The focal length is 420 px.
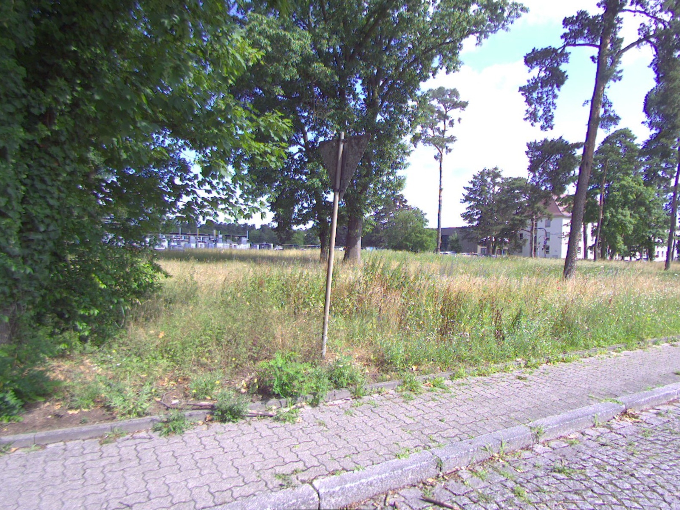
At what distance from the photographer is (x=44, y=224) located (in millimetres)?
4384

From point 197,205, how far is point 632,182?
250 feet

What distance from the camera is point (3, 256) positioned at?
3.54 m

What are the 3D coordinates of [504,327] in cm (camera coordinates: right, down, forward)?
(241, 103, 616)

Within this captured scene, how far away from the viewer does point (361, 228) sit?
3263 centimetres

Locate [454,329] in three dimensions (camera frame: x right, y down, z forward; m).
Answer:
(1.70, 1.06, 6.25)

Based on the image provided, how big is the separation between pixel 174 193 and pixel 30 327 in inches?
124

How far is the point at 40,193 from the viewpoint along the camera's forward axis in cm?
425

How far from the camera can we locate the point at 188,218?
6.52 metres

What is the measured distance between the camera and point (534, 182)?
2069 cm

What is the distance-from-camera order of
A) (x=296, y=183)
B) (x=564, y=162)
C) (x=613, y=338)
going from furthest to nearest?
(x=296, y=183)
(x=564, y=162)
(x=613, y=338)

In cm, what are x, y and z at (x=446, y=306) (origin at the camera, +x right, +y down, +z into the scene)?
(160, 74, 632)

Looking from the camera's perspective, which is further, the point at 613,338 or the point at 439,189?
the point at 439,189

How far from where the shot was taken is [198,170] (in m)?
5.88

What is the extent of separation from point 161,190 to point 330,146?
3608 mm

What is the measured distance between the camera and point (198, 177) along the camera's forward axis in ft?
23.7

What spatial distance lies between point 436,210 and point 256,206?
49669 mm

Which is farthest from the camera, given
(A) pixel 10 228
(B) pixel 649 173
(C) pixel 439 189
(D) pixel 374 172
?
(B) pixel 649 173

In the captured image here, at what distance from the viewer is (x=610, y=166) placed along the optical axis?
2607 inches

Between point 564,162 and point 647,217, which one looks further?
point 647,217

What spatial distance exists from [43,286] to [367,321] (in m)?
4.14

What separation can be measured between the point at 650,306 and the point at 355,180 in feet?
68.1

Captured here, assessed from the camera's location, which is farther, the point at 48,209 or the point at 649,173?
the point at 649,173
